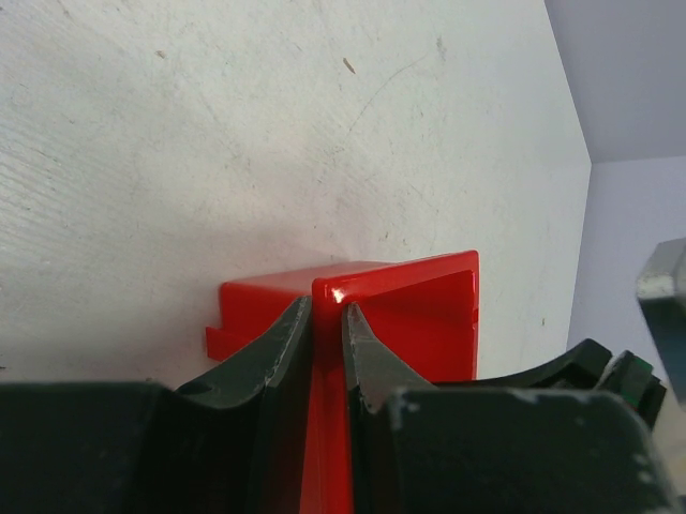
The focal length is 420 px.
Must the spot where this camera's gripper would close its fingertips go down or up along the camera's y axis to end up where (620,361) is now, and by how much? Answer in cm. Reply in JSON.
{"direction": "down", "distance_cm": 1.9}

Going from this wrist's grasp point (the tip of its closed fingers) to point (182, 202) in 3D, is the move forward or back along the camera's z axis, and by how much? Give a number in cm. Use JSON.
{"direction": "forward", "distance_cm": 3.0}

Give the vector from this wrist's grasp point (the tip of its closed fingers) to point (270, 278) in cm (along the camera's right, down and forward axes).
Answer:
(-2.8, -0.9, 5.1)

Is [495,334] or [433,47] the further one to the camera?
[495,334]

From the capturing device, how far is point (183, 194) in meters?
0.18

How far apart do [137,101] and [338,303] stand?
0.367ft

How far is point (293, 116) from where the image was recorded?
0.23 m

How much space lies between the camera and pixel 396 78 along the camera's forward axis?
29.8cm

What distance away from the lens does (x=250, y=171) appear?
206 mm

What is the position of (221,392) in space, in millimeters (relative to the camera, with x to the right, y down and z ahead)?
(-20, 22, 71)

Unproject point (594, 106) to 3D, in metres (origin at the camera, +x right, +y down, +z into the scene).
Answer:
(0.444, -0.272, 0.730)

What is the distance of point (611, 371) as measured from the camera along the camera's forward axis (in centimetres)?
15.0

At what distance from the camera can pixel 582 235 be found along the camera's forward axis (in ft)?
2.77

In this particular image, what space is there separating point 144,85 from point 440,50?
0.866ft

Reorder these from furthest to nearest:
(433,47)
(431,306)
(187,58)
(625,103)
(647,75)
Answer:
1. (625,103)
2. (647,75)
3. (433,47)
4. (431,306)
5. (187,58)

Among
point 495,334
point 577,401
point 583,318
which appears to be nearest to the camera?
point 577,401

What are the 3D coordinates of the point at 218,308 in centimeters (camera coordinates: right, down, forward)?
(-5.7, 2.2, 19.6)

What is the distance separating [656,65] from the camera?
0.61 meters

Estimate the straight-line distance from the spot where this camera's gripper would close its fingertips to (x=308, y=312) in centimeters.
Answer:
1.9

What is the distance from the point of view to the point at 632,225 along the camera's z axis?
79.8cm

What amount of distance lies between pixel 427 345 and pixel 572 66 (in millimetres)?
635

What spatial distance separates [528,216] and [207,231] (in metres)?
0.48

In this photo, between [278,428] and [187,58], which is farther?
[187,58]

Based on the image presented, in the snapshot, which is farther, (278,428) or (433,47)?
(433,47)

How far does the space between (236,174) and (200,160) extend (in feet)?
0.06

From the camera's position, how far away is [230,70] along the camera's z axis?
194 millimetres

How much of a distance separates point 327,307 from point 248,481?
76 mm
